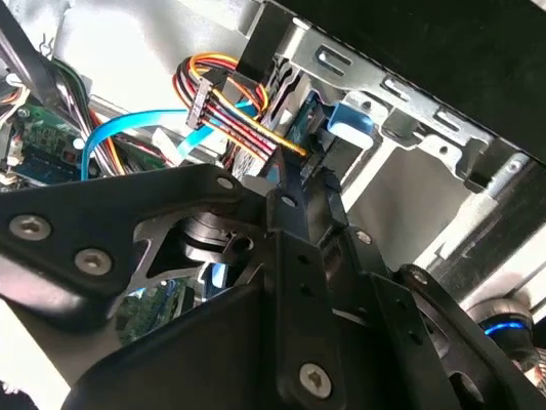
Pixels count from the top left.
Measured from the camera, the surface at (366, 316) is 9.4 cm away.
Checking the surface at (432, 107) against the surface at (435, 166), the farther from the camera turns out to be the surface at (435, 166).
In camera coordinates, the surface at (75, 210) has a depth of 7.7 cm.
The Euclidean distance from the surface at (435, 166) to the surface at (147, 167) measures 17.7 cm.
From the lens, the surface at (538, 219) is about 15.3 cm away.
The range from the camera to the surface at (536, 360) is 39.4 cm.
